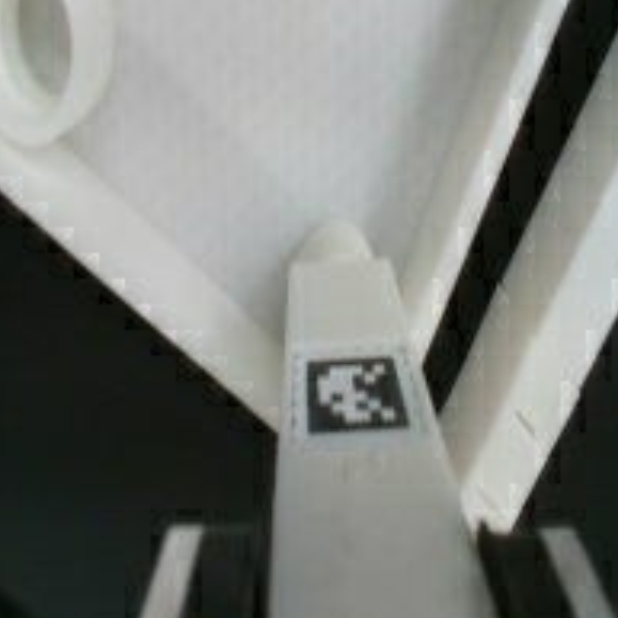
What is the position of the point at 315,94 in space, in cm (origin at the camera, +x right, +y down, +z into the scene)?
(0.2, -4.1, 17.1)

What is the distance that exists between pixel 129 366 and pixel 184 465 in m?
0.030

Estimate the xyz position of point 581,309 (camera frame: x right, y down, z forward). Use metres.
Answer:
(0.091, 0.000, 0.165)

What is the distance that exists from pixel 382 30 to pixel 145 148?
0.269 feet

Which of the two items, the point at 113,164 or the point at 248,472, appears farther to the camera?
the point at 248,472

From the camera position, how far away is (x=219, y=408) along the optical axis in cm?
19.5

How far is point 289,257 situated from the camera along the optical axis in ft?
0.596

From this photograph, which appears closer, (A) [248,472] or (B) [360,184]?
(B) [360,184]

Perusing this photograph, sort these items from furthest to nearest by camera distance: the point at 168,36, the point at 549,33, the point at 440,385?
1. the point at 440,385
2. the point at 168,36
3. the point at 549,33

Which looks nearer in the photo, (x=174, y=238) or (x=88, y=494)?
(x=174, y=238)

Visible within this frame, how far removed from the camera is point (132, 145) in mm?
171

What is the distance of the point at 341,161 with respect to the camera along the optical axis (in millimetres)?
176

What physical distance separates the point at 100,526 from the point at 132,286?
0.257ft

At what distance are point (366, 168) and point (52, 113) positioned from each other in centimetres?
9.7

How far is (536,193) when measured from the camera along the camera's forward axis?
183 millimetres

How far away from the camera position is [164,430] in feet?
0.644

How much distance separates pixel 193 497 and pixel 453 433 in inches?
4.02

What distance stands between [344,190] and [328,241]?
0.012m

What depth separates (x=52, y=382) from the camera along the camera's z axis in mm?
190

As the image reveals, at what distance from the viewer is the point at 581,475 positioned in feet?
0.684

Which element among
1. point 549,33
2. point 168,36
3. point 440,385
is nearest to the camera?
point 549,33

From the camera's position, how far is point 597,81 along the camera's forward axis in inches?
6.85

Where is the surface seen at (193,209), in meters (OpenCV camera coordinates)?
(-0.040, -0.019, 0.177)
